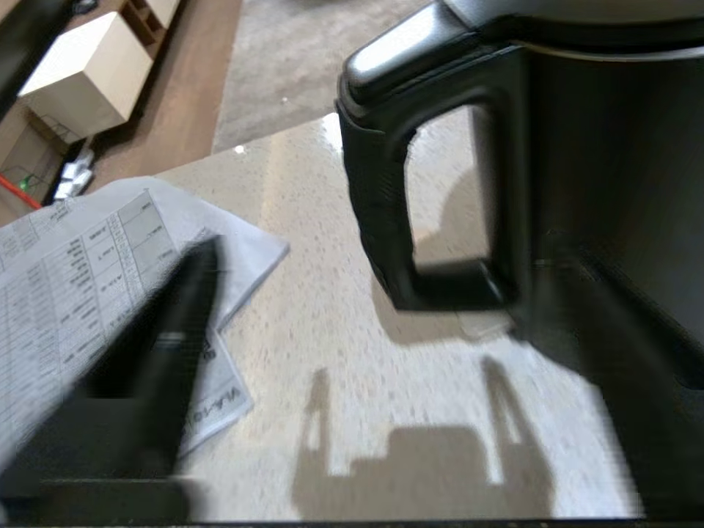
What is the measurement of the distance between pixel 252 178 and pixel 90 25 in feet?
8.40

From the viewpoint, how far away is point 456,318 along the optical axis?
30.2 centimetres

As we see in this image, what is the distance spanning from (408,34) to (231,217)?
305mm

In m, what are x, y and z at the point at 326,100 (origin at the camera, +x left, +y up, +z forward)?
(0.104, 0.663, 1.929)

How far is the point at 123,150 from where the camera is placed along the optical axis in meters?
2.36

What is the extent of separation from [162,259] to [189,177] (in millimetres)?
108

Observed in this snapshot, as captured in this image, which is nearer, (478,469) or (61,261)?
(478,469)

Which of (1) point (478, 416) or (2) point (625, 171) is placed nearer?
(2) point (625, 171)

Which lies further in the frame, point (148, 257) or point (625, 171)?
point (148, 257)

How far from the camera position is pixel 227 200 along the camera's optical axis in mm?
446

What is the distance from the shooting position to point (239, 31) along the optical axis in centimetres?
270.2

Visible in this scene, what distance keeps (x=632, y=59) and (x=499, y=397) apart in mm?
190

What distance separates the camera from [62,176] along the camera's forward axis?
2.31 meters

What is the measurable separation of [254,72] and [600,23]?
8.026 feet

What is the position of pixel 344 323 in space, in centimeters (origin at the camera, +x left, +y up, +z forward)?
(0.6, -4.1, 33.1)

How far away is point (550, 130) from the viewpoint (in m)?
0.15

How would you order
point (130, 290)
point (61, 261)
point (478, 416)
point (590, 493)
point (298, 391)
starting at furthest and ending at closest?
point (61, 261) → point (130, 290) → point (298, 391) → point (478, 416) → point (590, 493)

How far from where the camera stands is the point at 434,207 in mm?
351

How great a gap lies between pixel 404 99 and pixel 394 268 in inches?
2.86

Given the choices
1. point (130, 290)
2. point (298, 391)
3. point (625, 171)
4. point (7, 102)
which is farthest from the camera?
point (7, 102)

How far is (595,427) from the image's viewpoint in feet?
0.78

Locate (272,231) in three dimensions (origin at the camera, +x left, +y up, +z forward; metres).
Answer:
(0.068, 0.028, 0.402)

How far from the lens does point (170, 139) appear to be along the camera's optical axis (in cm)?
225.7
